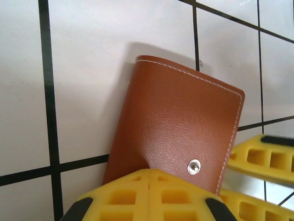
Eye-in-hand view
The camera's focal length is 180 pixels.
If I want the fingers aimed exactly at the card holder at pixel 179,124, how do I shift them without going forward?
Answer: right: 2 cm, up: 2 cm
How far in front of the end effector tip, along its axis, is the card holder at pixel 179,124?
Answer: about 2 cm
